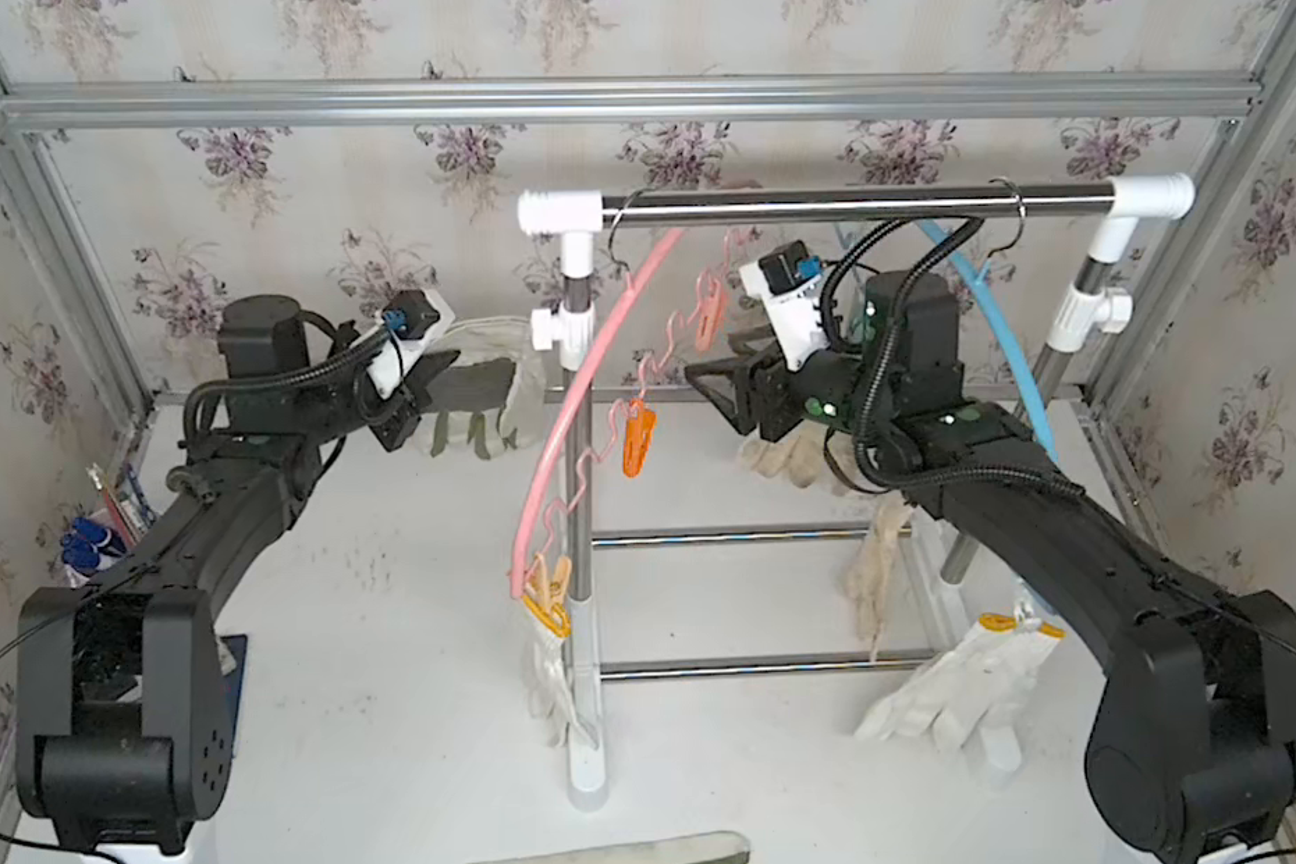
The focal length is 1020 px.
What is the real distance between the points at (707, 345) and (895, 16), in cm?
36.8
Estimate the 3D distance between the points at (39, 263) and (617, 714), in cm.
76.1
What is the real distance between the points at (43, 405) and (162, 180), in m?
0.272
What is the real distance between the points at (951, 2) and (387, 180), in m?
0.576
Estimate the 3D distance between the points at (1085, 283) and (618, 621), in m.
0.510
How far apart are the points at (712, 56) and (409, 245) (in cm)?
38.4
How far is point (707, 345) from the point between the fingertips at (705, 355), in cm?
1.9
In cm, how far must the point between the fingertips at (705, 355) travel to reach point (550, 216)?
26.9
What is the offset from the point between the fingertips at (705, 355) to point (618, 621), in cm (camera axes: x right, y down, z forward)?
-7.2, 24.6, 12.3
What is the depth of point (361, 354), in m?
0.833
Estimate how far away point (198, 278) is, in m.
1.150
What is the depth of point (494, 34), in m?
0.951
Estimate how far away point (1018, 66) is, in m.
0.984
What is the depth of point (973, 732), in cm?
88.9
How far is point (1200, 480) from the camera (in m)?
1.113
